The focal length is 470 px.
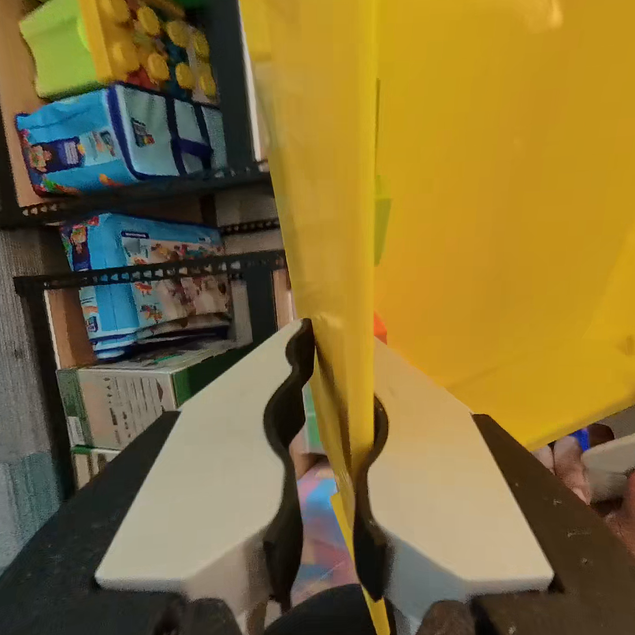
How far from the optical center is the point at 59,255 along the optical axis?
4.012ft

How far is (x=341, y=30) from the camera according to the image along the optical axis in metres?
0.07

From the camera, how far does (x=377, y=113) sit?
0.16 m

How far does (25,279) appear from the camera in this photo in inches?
43.55

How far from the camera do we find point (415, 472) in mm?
78

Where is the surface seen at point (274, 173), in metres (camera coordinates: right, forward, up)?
(-0.012, 0.137, 0.039)

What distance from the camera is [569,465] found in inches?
11.01

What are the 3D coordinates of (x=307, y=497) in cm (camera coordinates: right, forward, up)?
(-1.5, 76.0, -30.9)

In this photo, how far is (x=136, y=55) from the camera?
1.05m

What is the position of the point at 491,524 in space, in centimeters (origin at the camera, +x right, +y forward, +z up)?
(2.7, 6.8, -3.2)

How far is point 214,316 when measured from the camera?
4.541 feet

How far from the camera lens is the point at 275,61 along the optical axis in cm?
10.5
